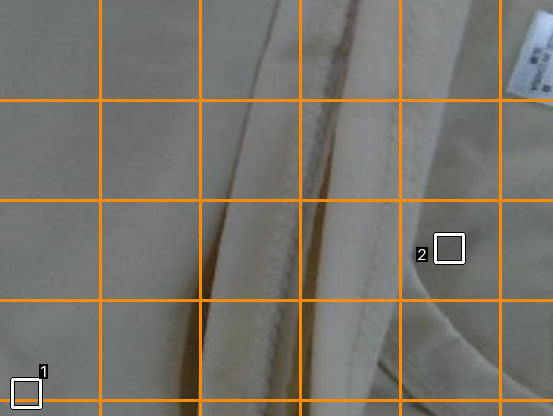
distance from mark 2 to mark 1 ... 10.2 cm
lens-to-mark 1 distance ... 16.2 cm
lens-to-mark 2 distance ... 18.0 cm
